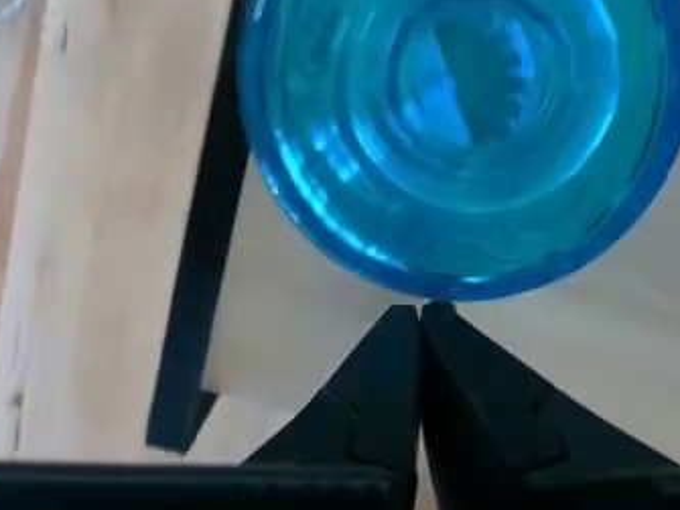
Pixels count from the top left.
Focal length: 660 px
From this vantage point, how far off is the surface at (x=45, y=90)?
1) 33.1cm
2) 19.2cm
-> 1
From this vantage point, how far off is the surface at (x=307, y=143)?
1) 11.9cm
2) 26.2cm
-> 1
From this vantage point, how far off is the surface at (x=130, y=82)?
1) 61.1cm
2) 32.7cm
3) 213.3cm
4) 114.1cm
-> 2
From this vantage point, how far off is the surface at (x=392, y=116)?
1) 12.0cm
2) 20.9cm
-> 1
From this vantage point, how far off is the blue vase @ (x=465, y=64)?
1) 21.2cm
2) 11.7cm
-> 2
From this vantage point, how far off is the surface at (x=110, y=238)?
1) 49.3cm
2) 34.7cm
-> 2
